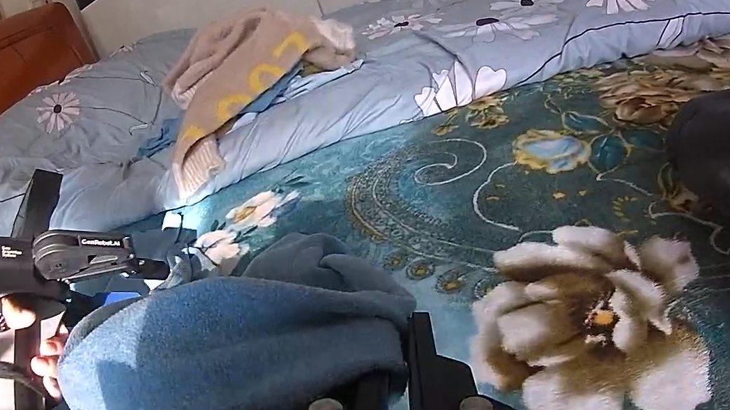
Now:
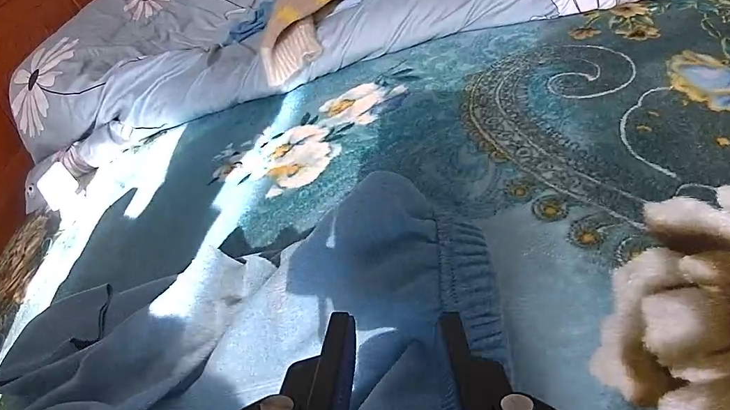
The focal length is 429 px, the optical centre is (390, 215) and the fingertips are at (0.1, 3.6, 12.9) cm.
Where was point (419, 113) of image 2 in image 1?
[311, 213]
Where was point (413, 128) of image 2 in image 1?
[307, 225]
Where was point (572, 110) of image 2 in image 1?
[434, 194]
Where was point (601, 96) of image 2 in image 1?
[458, 179]
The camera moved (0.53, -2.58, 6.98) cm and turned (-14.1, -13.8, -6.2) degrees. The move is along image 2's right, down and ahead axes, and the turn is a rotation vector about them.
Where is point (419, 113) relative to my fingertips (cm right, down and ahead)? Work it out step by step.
Same point in image 1: (311, 213)
Lens distortion: too large to triangulate
Depth by eye ≈ 36.0 cm
Right of the camera ≈ 2.4 cm
Down from the camera ≈ -8.8 cm
From the fingertips = (right, down, depth) − fingertips = (2.4, -8.8, 36.0) − (0.1, 3.6, 12.9) = (2.3, -12.4, 23.1) cm
Between the fingers? no
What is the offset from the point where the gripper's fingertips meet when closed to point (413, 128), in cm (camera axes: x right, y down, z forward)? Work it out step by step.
Same point in image 1: (307, 225)
Lens distortion: too large to triangulate
Depth by eye ≈ 34.7 cm
Right of the camera = (x − centre x) × depth ÷ focal length = (413 − 390) × 34.7 ÷ 429 = 1.9 cm
Down from the camera = (y − centre y) × depth ÷ focal length = (128 − 215) × 34.7 ÷ 429 = -7.0 cm
From the fingertips = (right, down, depth) − fingertips = (1.9, -7.0, 34.7) − (0.1, 3.6, 12.9) = (1.8, -10.6, 21.8) cm
Between the fingers? no
